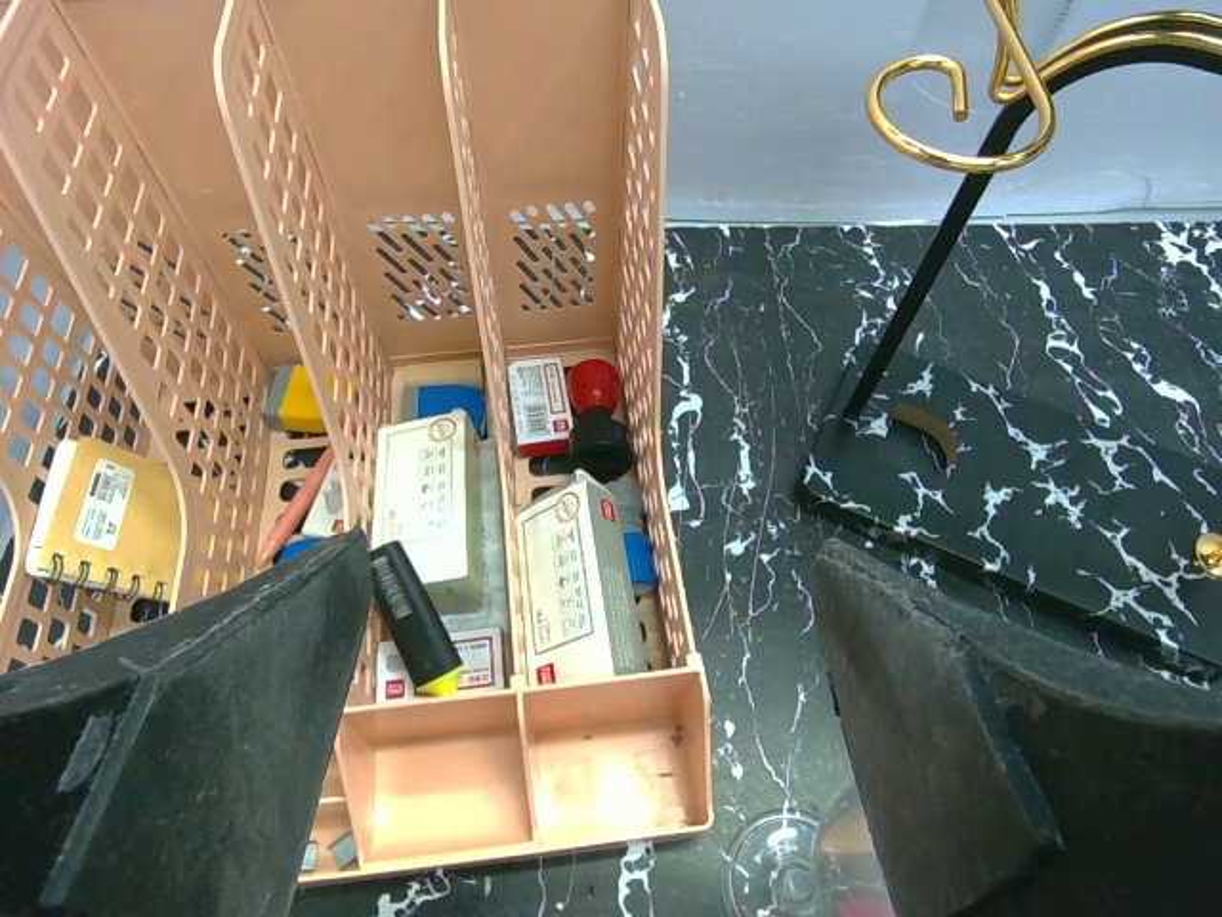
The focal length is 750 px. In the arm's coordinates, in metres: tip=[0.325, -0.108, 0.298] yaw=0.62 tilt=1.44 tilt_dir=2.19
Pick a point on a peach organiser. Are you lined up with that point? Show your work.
Peach organiser: at (575, 755)
Spot straight below the gripper: (582, 792)
Offset right in the image ≈ -0.004 m
Offset up in the image ≈ 0.017 m
Image right, in the arm's axes = (cos(yaw), sin(yaw)) = (cos(0.62), sin(0.62)) = (0.814, 0.581)
Image up, in the arm's axes = (-sin(yaw), cos(yaw)) = (-0.581, 0.814)
Move = offset right · image right + offset up · image up = -0.004 · (0.814, 0.581) + 0.017 · (-0.581, 0.814) = (-0.013, 0.012) m
Target = tip + move = (0.325, -0.108) + (-0.013, 0.012) = (0.312, -0.096) m
Distance to move = √((-0.013)² + 0.012²) = 0.018 m
Lined up (within 0.02 m)? 0.018 < 0.02, so yes
